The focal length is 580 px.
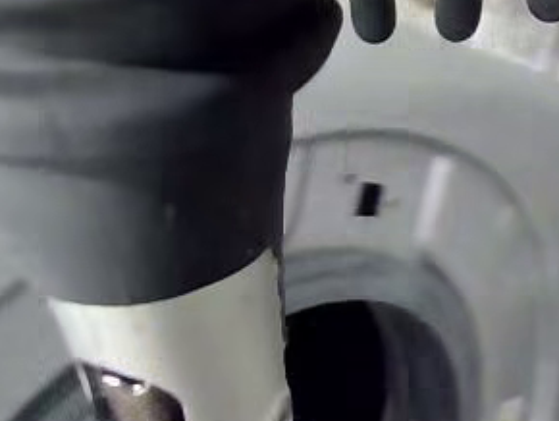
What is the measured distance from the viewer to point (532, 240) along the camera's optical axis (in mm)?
333

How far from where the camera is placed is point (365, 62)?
0.234m

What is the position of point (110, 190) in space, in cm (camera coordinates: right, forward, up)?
(-1.4, 5.2, 0.2)

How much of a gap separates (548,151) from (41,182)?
1.044 feet

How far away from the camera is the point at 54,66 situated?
50mm

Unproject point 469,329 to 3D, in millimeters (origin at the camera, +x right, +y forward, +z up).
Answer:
(108, 326, -68)

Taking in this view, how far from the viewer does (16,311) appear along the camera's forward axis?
189 mm

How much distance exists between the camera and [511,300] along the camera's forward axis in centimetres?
33.9

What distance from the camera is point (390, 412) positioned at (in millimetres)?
399

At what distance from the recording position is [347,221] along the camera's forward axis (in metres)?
0.255

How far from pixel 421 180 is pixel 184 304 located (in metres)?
0.227

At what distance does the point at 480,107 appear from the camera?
0.910 feet

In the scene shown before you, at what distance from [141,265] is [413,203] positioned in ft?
0.759

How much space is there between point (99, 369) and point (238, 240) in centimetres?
1.8

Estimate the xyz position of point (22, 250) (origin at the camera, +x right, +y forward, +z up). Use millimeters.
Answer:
(-23, 59, -3)

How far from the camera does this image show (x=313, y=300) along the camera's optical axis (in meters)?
0.259
